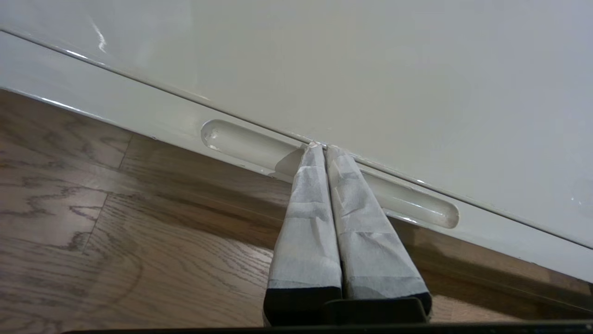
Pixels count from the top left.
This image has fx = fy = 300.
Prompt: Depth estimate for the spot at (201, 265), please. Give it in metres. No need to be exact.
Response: 0.66 metres

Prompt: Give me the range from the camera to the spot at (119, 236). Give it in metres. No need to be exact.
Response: 0.63 metres

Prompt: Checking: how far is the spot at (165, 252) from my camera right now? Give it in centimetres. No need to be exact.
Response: 65 centimetres

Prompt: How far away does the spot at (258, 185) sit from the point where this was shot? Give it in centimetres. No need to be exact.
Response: 73 centimetres

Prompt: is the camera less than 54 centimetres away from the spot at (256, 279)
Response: no

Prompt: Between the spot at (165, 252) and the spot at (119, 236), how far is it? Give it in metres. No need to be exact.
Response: 0.10 metres

